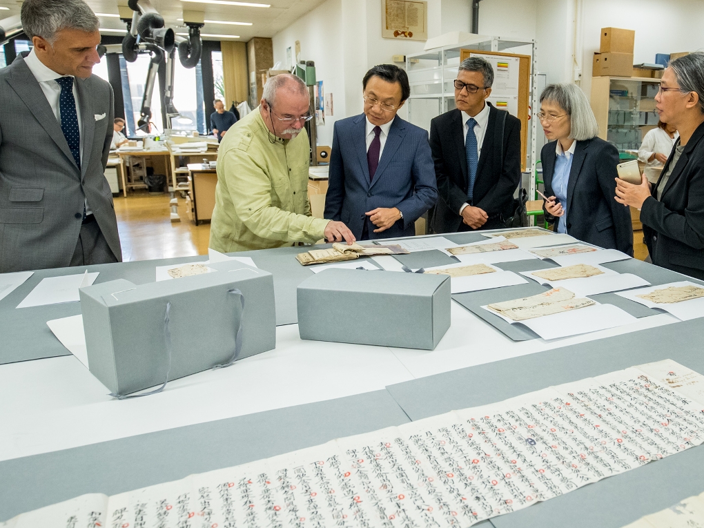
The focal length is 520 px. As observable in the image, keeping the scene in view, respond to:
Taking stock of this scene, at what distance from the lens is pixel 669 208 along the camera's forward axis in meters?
1.91

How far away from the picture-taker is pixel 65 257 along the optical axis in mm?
1948

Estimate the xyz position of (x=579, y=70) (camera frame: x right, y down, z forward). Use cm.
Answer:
(298, -255, 698)

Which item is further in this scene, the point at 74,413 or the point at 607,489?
the point at 74,413

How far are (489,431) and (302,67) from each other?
6.12 metres

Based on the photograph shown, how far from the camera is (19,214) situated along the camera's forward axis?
187cm

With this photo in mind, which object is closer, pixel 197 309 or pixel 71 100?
pixel 197 309

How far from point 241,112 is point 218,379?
9.69 meters

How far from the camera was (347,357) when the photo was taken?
1167mm

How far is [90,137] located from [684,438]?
2.07 meters

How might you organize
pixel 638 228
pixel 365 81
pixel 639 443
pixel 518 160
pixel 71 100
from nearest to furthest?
1. pixel 639 443
2. pixel 71 100
3. pixel 365 81
4. pixel 518 160
5. pixel 638 228

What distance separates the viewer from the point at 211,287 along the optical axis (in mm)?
1096

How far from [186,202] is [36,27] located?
255 inches

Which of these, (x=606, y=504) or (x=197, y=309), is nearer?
(x=606, y=504)

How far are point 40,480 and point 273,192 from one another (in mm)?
1509

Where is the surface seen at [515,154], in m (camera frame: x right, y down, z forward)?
(0.88, -0.59, 2.85)

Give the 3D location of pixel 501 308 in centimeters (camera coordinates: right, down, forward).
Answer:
(39, 12, 138)

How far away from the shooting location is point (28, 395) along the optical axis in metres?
1.00

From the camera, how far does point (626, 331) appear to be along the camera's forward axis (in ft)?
4.15

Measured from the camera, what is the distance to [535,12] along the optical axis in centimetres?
726

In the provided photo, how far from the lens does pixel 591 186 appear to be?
7.42 feet

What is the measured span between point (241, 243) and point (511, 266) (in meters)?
1.08

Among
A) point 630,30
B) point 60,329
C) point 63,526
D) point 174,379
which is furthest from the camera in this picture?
point 630,30
